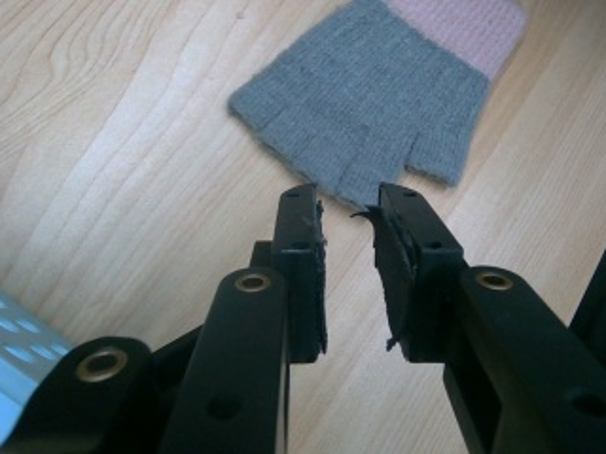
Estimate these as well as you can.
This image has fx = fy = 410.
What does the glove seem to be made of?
It seems to be made of a soft knitted fabric.
Ranking the surface at 108,345 and the table at 89,150 by distance from the camera, which comes out farther?
the table at 89,150
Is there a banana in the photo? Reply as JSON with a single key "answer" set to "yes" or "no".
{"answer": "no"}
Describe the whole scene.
A black two-jawed gripper reaches over a light surface with a wood-grain pattern. In front of it lies a fingerless glove, mostly grey-blue with a pink cuff. Part of a light blue object with openings in it shows at the left edge.
